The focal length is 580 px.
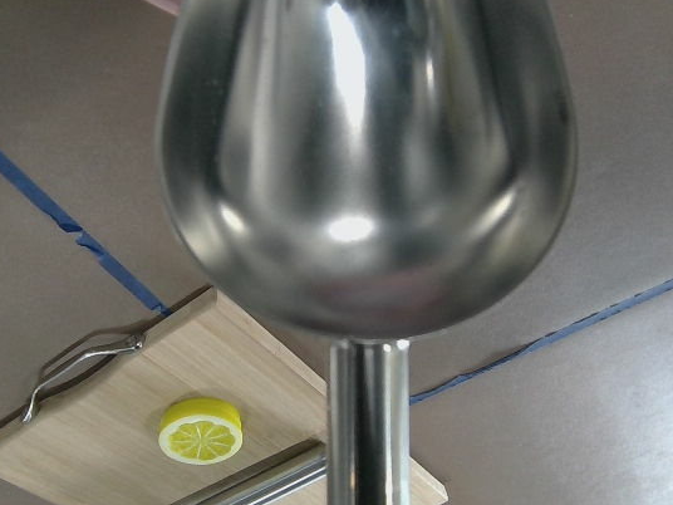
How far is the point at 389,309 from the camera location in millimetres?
91

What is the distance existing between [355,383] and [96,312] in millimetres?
311

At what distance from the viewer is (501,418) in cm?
50.2

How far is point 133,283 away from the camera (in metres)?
0.359

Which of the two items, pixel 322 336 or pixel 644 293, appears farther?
pixel 644 293

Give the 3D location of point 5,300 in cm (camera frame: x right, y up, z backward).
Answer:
(-20.6, -3.0, -35.3)

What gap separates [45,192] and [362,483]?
0.279m

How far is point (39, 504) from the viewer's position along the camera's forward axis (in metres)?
0.482

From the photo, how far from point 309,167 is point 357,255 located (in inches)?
0.58

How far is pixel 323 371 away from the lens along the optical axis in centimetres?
43.3

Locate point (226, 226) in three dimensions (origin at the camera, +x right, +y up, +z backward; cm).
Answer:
(-1.7, 0.4, -9.1)

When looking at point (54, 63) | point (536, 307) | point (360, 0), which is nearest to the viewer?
point (360, 0)

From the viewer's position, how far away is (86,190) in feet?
1.041

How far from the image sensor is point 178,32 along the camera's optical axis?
0.096m

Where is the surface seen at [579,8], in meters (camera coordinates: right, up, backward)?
(0.122, 0.123, -0.300)

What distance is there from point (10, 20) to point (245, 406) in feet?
0.927

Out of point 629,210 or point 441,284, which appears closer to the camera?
point 441,284

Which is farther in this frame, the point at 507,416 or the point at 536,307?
the point at 507,416

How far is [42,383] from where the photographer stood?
38.4 cm

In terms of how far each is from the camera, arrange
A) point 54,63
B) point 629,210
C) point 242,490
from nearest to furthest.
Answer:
point 54,63, point 629,210, point 242,490

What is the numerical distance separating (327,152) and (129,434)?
1.302 ft

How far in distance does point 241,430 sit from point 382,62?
37.9cm

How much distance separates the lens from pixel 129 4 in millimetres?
266
